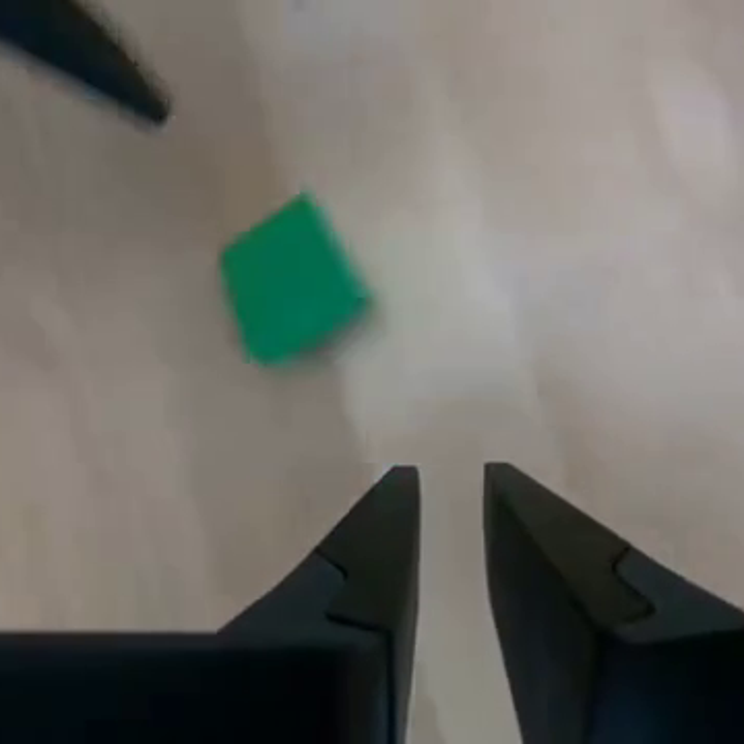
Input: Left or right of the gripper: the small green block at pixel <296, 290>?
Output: Left.
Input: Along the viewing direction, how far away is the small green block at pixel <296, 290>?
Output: Around 159 mm.
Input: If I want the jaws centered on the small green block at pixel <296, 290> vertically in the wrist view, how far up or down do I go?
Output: Up 19 mm.
